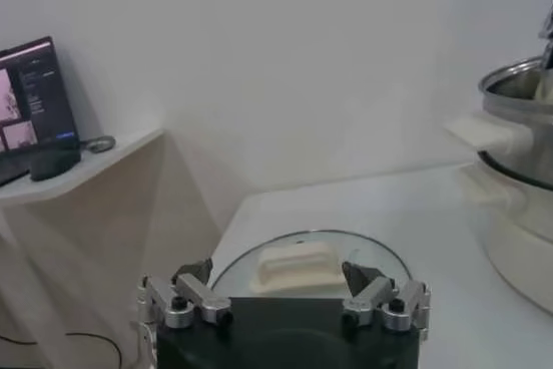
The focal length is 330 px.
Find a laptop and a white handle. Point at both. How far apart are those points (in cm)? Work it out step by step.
Laptop: pixel (7, 91), depth ≈ 79.5 cm
White handle: pixel (488, 133), depth ≈ 29.2 cm
Offset across the image ≈ 85.0 cm
Depth offset = 79.5 − 29.2 = 50.3 cm
Total distance = √(offset across the image² + depth offset²) = √(85.0² + 50.3²) = 98.8 cm
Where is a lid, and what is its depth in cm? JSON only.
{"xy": [359, 249], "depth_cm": 49.7}
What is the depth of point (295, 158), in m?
0.75
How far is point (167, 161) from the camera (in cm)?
82.8
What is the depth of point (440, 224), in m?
0.51
